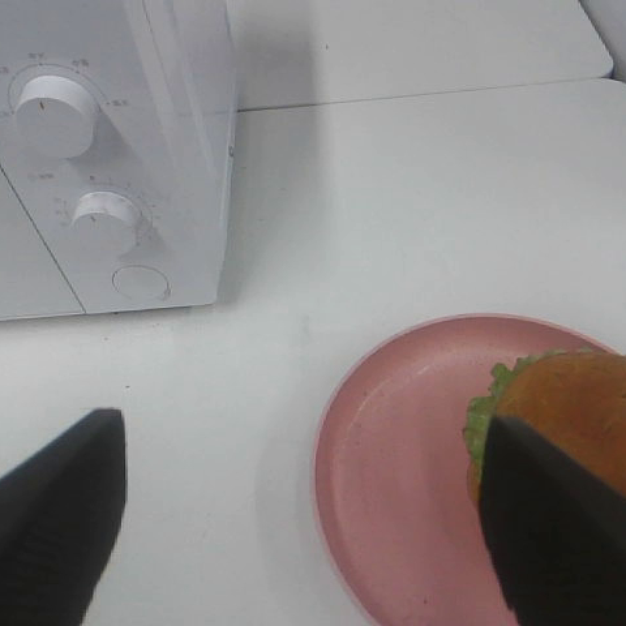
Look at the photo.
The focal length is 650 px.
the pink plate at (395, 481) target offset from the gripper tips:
52 mm to the right; 157 mm down; 198 mm forward.
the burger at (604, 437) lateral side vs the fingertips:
Right.
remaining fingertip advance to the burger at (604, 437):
121 mm.
